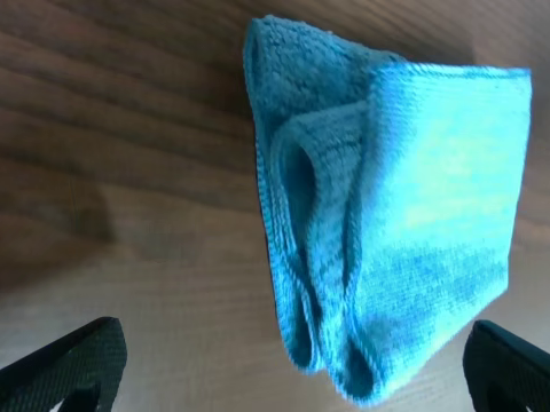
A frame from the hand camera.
How far from the tips of my gripper is the cloth seen at column 392, row 136? Answer in m.
roughly 0.079 m
